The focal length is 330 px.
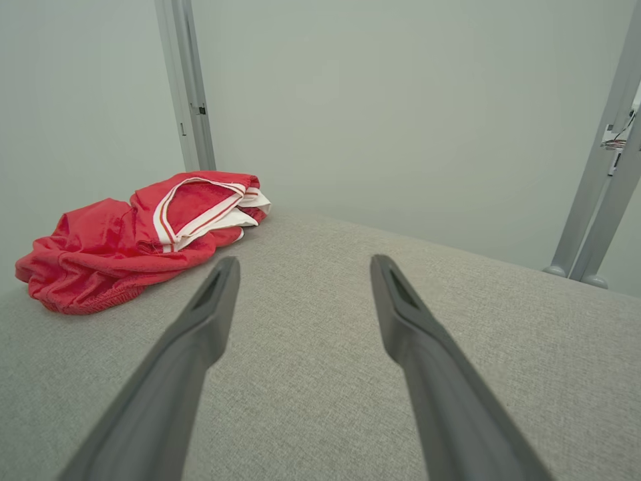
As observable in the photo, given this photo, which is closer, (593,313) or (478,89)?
(593,313)

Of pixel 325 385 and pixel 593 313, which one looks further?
pixel 593 313

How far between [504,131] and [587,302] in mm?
374

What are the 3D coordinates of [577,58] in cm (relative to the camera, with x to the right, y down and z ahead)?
(39.7, -28.2, 52.4)

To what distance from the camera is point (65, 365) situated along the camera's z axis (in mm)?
276

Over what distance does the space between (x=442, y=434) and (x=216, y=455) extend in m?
0.20

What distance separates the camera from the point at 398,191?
2.527 feet

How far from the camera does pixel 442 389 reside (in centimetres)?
6.9

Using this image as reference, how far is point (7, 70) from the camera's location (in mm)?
560

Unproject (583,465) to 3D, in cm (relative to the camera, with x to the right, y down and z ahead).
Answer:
(15.7, 13.4, 20.1)

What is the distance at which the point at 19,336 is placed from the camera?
0.31m

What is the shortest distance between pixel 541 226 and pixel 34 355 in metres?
0.79

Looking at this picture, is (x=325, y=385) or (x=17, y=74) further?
(x=17, y=74)

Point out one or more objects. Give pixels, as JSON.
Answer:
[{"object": "garment", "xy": [119, 254]}]

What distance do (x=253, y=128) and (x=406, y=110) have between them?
17.57 inches

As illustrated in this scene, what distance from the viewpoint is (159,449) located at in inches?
2.13

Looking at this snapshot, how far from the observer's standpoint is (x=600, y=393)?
0.804 feet

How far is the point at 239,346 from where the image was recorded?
0.28 metres
